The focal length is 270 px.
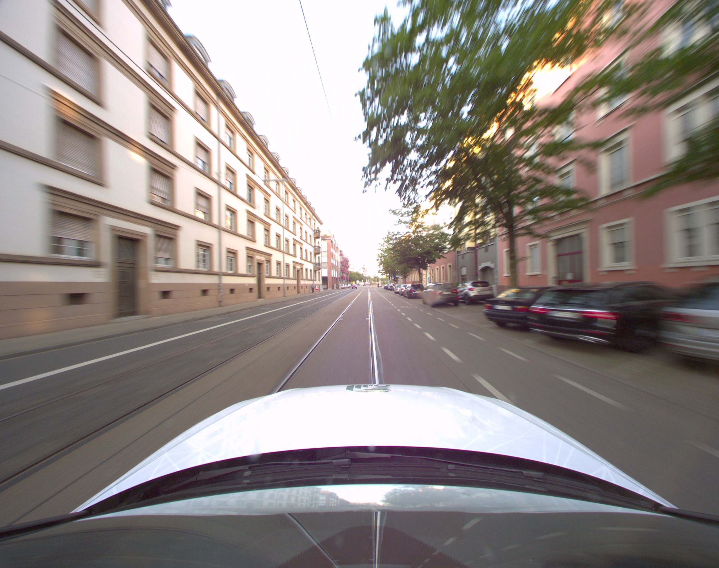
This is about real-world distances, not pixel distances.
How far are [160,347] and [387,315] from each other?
8813 mm

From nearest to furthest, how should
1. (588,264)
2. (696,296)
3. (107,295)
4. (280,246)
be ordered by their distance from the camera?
(696,296) → (107,295) → (588,264) → (280,246)

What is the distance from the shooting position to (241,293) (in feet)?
73.0

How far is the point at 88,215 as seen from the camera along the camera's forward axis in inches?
399

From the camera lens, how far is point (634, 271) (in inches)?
424

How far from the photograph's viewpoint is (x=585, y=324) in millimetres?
5608

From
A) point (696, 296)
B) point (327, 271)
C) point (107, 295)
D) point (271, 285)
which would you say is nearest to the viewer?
point (696, 296)

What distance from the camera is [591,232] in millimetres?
12780

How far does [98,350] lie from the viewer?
6.88m

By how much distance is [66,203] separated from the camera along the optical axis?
9.36 m

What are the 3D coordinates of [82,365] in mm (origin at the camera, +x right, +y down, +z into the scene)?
(-5632, 1635, 5378)

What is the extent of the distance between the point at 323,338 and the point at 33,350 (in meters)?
7.28

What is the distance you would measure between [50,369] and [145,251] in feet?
30.2

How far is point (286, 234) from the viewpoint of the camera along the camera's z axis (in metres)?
34.8

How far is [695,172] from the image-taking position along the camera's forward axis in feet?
14.9

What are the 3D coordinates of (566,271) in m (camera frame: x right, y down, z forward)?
(11.23, -0.60, 14.98)

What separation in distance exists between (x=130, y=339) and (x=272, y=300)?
1860 cm

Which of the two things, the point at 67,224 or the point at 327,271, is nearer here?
the point at 67,224

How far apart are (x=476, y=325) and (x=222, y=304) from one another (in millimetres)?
16885

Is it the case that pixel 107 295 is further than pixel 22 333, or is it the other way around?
pixel 107 295

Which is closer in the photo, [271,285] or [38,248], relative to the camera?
[38,248]

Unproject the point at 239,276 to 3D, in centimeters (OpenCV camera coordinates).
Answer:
(-1019, -46, 2188)

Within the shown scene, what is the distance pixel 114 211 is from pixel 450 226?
15388 mm
